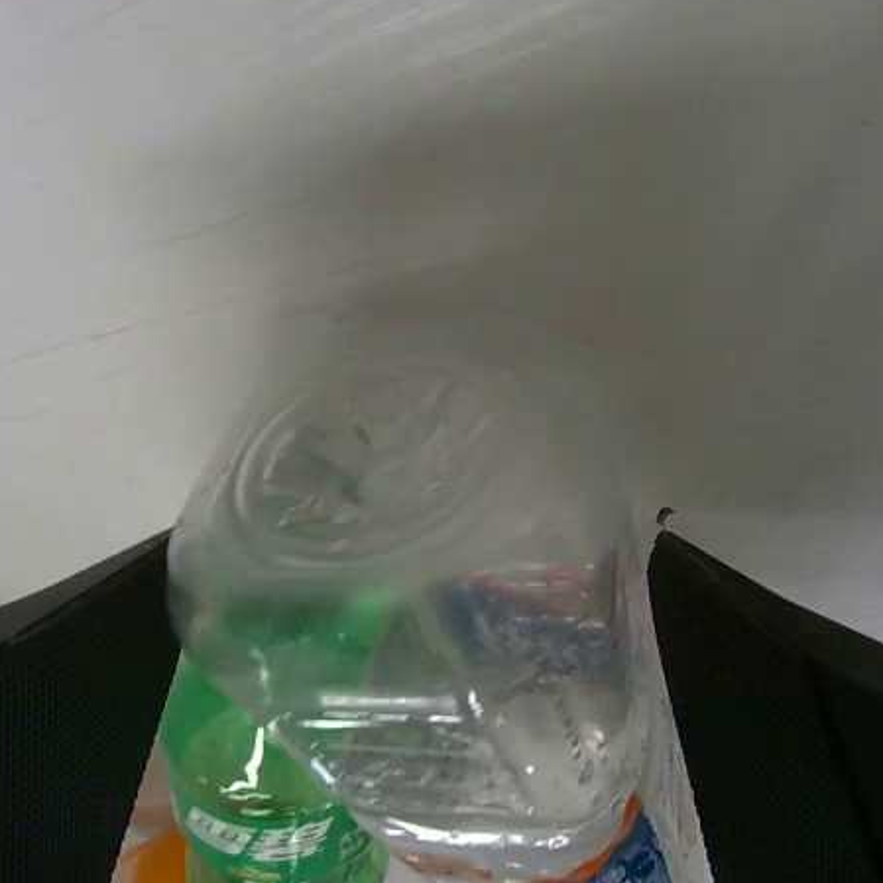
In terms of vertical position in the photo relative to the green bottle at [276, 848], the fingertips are further up.
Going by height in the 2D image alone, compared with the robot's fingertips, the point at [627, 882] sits lower.
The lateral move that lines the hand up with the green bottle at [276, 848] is 36 mm to the left.
